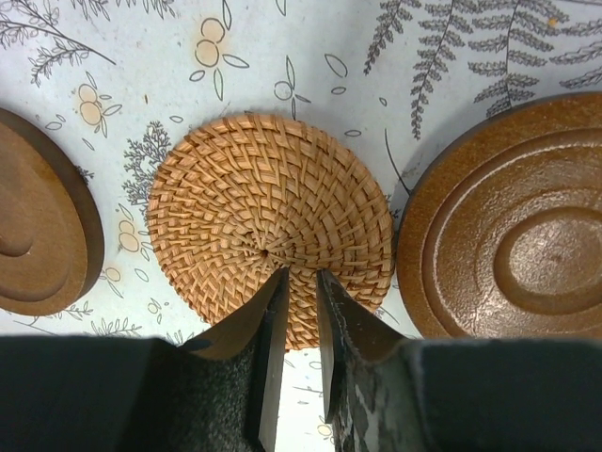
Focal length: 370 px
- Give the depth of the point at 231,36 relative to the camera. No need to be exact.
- 13 cm
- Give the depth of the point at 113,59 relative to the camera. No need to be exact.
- 14 cm
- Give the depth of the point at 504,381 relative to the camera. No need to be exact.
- 3 cm
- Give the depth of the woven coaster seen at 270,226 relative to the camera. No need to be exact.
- 15 cm
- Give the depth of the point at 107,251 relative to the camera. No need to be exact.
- 18 cm
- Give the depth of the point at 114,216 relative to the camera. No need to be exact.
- 17 cm
